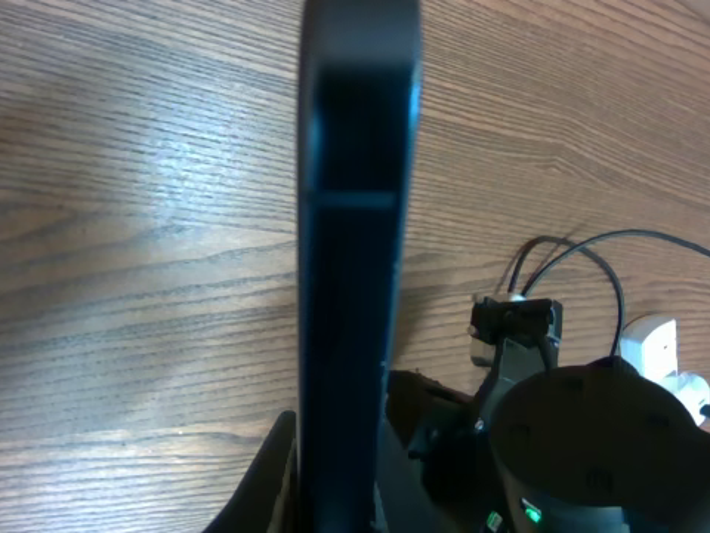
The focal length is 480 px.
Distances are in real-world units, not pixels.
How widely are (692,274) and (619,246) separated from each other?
0.502 ft

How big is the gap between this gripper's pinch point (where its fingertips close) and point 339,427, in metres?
0.04

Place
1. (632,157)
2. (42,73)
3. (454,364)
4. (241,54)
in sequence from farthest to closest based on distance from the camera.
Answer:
(632,157)
(454,364)
(241,54)
(42,73)

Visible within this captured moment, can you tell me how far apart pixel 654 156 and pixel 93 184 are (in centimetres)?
49.6

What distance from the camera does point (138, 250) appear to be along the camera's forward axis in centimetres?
24.9

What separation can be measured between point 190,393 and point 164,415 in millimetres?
19

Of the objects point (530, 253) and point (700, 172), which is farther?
point (700, 172)

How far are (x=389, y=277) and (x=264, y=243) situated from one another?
0.801ft

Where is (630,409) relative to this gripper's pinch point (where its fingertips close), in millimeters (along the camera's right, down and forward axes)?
(94, 10, 61)

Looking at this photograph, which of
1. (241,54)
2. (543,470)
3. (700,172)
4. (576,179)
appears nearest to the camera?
(543,470)

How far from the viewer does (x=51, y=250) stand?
22.7cm

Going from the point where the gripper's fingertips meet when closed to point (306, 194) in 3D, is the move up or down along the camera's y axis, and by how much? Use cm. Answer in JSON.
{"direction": "up", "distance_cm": 4.1}

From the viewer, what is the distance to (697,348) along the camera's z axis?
23.82 inches

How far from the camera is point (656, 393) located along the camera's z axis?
0.16m

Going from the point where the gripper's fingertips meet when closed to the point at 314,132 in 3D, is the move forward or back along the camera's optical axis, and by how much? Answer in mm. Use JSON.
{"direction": "back", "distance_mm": 51}

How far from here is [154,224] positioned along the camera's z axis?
0.25m

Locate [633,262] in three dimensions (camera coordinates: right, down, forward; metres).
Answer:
(0.277, -0.004, 0.502)

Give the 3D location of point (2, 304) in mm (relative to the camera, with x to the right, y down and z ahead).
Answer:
(-172, 18, 219)

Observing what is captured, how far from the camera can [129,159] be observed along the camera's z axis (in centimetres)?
24.0

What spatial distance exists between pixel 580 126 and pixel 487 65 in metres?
0.12

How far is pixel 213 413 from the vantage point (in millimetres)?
288

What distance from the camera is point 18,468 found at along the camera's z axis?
0.769ft

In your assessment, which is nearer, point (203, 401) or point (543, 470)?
point (543, 470)

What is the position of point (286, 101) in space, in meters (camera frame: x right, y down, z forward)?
(-0.041, -0.097, 0.280)

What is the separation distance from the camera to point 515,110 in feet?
1.25

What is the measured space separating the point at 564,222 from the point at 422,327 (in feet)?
0.56

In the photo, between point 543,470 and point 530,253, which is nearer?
point 543,470
